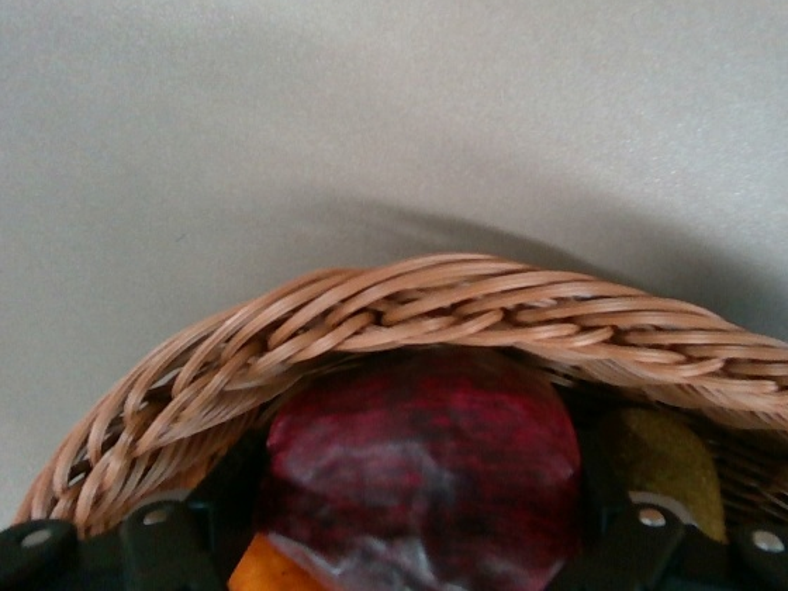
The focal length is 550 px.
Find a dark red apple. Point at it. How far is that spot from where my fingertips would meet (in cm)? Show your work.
Where the fingertips would meet: pixel (420, 465), depth ≈ 16.4 cm
Dark red apple: pixel (424, 466), depth ≈ 11.8 cm
Forward = object depth − fingertip depth = 11.8 − 16.4 = -4.6 cm
Right of the fingertips ≈ 0.4 cm
Down from the fingertips ≈ -1.7 cm
Distance = √(forward² + right² + down²) = √((-4.6)² + 0.4² + (-1.7)²) = 4.9 cm
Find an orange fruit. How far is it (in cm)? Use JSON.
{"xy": [275, 570], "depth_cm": 15.9}
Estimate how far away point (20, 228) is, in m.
0.176
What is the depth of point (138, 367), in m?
0.121
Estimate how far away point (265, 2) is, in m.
0.160
